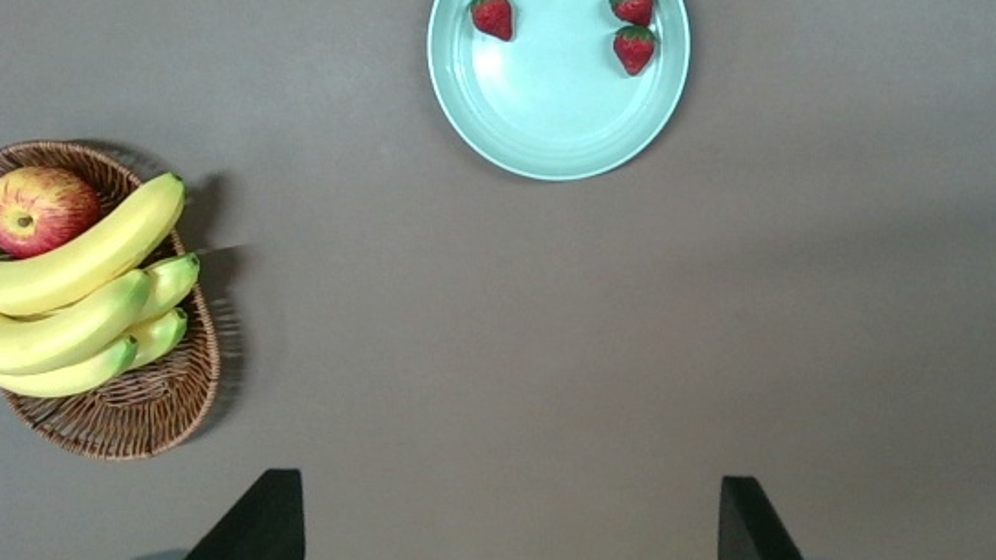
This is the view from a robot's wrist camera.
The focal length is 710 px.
1. How much space is there between your fingertips and the small red strawberry at pixel (491, 15) in inches?
17.1
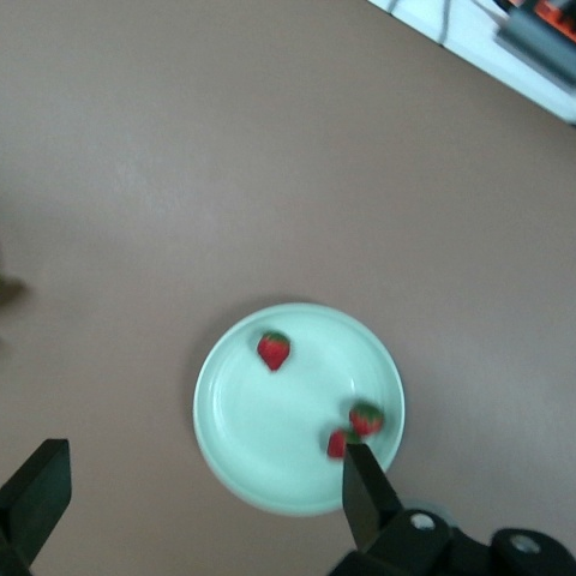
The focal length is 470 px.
2. How much space is there between your fingertips and the plate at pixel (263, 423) in inches?
12.0
